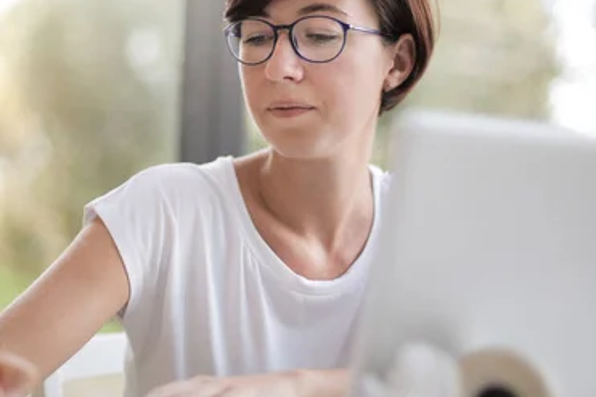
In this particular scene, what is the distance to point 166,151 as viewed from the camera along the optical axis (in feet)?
9.24

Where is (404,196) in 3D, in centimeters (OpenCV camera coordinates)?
(8, 0, 81)

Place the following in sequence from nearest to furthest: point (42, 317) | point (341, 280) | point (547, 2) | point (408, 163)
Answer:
point (408, 163) < point (42, 317) < point (341, 280) < point (547, 2)

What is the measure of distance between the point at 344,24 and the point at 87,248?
0.45 m

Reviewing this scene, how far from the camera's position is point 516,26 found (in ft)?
9.32

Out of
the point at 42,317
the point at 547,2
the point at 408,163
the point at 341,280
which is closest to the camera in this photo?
the point at 408,163

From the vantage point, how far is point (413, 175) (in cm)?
80

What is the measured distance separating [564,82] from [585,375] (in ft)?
6.55

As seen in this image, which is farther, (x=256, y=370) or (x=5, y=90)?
(x=5, y=90)

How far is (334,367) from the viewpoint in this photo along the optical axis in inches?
62.9

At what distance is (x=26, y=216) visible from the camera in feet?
9.84

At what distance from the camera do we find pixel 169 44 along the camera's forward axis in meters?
2.77

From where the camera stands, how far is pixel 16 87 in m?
2.99

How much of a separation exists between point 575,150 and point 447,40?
6.60ft

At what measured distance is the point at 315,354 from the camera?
5.21 feet

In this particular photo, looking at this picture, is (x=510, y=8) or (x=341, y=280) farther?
(x=510, y=8)

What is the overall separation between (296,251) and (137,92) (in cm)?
130

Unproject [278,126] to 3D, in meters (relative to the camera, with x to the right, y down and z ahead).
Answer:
(-0.03, -0.09, 1.49)

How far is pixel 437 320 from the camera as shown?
2.76 feet

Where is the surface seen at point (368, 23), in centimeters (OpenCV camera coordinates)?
(10, -24, 158)

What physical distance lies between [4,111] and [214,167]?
150 cm

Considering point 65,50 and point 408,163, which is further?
point 65,50

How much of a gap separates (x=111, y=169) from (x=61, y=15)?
42 centimetres
